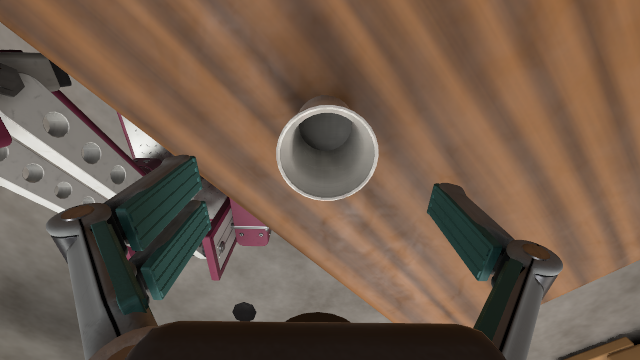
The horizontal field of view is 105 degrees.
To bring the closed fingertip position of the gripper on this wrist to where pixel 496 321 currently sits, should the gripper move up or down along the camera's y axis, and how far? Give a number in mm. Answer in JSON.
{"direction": "down", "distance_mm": 27}

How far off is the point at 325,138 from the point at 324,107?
0.341ft

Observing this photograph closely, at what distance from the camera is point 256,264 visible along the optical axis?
4.973ft

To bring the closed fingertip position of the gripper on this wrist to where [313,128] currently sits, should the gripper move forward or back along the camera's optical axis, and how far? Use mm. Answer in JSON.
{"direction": "forward", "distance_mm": 132}

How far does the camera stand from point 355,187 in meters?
0.197

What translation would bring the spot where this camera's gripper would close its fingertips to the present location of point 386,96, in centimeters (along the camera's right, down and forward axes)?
(6.9, -9.4, 12.0)

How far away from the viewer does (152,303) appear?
168.1 centimetres

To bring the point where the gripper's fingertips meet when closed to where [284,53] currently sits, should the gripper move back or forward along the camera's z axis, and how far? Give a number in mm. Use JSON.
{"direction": "forward", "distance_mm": 102}

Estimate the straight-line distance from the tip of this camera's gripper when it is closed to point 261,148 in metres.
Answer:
0.165

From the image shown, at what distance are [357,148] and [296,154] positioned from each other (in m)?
0.055

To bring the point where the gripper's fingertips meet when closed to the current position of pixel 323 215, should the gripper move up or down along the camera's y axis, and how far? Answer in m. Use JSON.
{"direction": "down", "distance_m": 0.038}

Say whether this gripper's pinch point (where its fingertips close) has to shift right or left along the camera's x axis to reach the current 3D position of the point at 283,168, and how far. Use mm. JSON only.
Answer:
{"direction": "left", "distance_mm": 27}

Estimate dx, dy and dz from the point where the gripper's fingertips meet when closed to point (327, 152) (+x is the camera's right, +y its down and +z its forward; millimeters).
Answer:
(9, -39, 139)

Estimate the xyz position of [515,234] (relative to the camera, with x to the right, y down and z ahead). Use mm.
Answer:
(264, 74, 334)

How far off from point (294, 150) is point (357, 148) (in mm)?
57

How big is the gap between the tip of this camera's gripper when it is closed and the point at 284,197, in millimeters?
181

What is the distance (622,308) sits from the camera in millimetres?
1699

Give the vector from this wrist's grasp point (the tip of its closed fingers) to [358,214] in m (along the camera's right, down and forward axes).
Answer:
(0.051, 0.036, 0.186)

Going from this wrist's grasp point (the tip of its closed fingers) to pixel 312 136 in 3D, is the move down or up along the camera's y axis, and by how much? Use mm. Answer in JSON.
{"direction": "up", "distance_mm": 56}

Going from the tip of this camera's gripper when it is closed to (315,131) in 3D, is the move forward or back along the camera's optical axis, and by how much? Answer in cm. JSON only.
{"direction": "forward", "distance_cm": 13.4}
